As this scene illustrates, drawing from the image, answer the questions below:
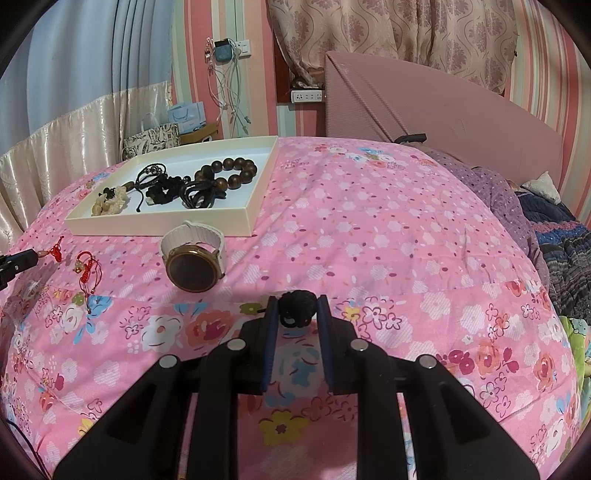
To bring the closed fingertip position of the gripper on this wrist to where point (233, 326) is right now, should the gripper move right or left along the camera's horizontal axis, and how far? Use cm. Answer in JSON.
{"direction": "left", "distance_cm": 4.4}

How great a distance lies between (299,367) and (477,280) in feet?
0.57

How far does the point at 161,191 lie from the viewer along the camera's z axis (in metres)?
0.30

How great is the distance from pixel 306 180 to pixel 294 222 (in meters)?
0.09

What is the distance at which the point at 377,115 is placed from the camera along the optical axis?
843 millimetres

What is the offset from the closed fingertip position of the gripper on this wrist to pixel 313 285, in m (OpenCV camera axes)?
(0.012, -0.004, 0.042)

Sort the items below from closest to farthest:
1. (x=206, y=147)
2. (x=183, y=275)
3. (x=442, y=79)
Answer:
(x=183, y=275)
(x=206, y=147)
(x=442, y=79)

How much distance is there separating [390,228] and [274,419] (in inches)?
7.68

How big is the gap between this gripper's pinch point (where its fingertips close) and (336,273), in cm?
5.9

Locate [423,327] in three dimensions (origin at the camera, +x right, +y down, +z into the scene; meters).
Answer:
(0.090, 0.060, 0.136)

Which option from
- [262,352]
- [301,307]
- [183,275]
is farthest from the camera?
[183,275]

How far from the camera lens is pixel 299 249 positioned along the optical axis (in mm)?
201

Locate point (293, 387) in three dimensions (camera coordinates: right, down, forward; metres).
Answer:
(-0.002, 0.083, 0.113)

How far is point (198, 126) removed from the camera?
0.88 metres

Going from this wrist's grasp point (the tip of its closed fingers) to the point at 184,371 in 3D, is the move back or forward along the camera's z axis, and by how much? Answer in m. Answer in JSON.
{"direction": "back", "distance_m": 0.067}

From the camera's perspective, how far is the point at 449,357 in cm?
11.5

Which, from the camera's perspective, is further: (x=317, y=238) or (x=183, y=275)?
(x=317, y=238)

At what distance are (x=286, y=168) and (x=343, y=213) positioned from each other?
14.0 centimetres

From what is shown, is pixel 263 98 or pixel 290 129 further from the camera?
pixel 290 129

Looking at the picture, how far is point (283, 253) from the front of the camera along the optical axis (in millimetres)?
198

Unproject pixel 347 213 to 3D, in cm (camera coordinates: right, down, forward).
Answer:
(5.4, -3.1, 23.8)

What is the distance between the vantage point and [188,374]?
0.06m

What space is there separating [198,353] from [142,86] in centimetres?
114.0

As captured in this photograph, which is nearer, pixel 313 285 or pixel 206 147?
pixel 313 285

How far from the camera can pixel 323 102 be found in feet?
2.99

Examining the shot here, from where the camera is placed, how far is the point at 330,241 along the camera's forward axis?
0.681 ft

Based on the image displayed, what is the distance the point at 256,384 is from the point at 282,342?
7.7 cm
